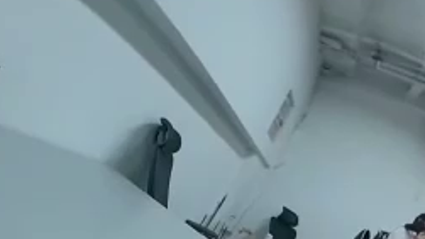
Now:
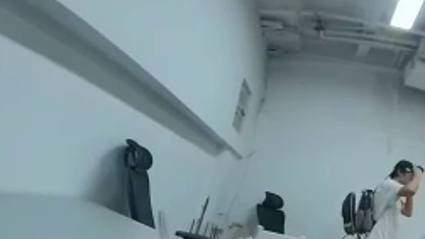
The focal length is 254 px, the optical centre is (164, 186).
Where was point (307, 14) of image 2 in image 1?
[368, 41]
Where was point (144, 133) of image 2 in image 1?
[180, 116]
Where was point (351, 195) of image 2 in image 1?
[365, 232]
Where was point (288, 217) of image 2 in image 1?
[299, 237]
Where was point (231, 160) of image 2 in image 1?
[257, 166]
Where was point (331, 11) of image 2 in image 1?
[392, 44]
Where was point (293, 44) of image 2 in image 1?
[347, 68]
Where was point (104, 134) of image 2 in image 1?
[140, 108]
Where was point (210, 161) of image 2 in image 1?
[237, 162]
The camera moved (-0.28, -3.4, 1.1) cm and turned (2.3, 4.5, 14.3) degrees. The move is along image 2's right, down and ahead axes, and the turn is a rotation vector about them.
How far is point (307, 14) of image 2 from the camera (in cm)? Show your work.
Match in image 1: (368, 41)
Lens distortion: too large to triangulate
Depth by eye ~ 213.7 cm
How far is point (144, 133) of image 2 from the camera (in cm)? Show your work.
Match in image 1: (180, 116)
Lens distortion: small
Without the rotation = (180, 116) rotated by (-2.3, -4.5, -14.3) degrees = (144, 127)
Parallax in y = 127 - 133 = -6 px, too small to triangulate
Depth by eye ~ 156.2 cm
